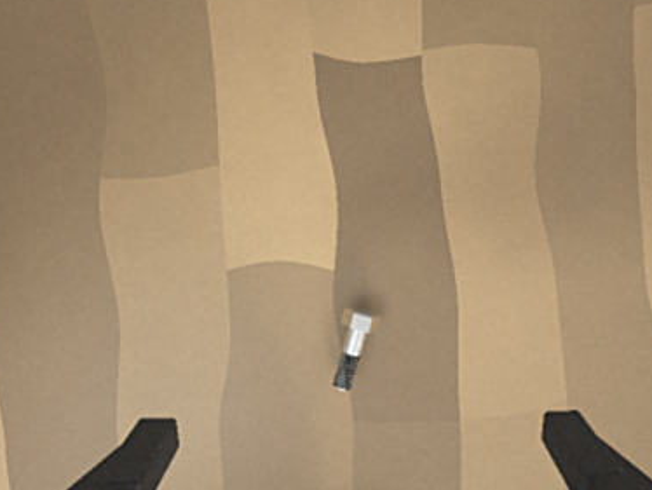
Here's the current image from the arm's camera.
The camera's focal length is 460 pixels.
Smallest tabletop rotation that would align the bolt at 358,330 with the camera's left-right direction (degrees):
74
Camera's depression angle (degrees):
88
